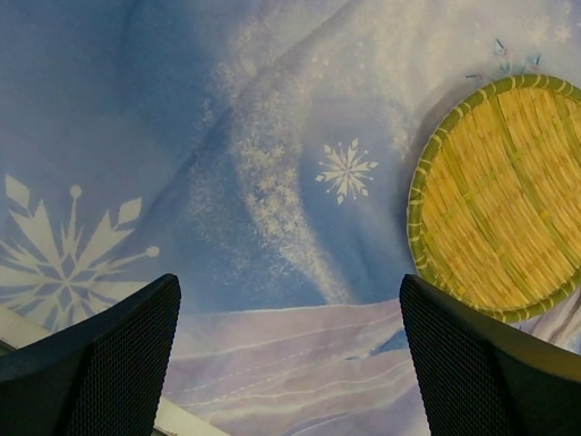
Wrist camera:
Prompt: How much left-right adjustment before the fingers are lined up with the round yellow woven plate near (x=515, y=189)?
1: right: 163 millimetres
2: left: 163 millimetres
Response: 1

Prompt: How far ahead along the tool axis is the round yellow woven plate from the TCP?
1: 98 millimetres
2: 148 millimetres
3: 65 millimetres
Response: 2

